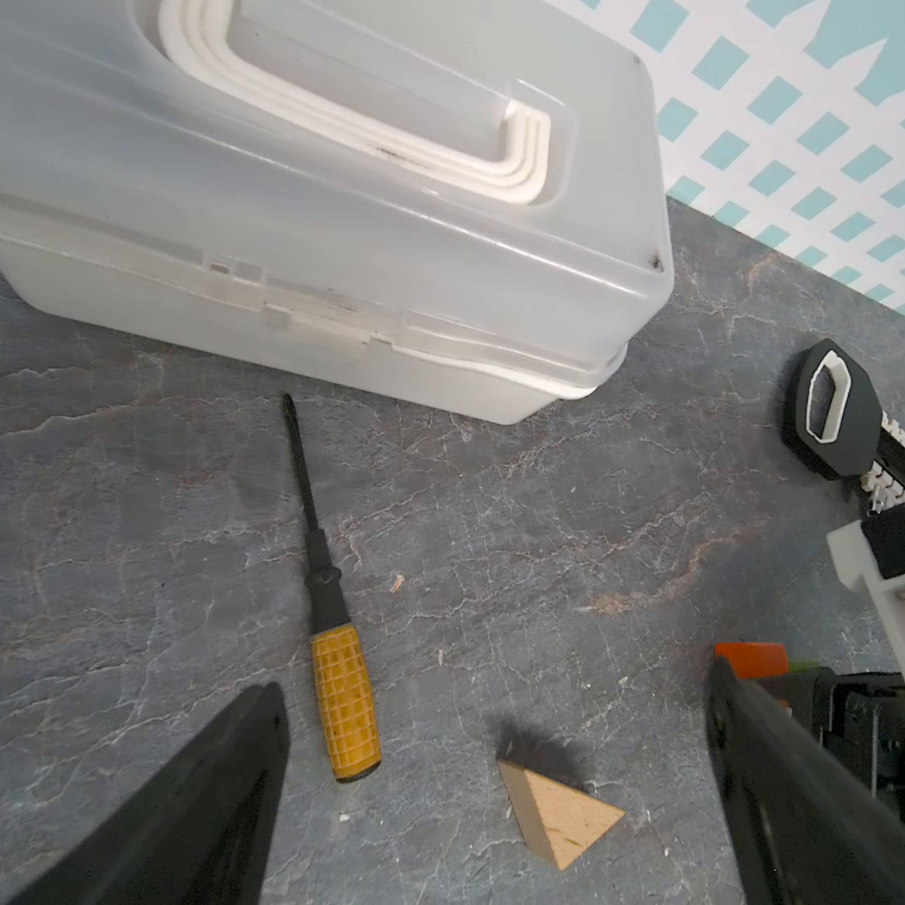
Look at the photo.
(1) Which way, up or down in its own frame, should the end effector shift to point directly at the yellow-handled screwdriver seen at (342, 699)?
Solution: down
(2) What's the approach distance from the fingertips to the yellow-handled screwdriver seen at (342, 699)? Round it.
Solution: about 8 centimetres
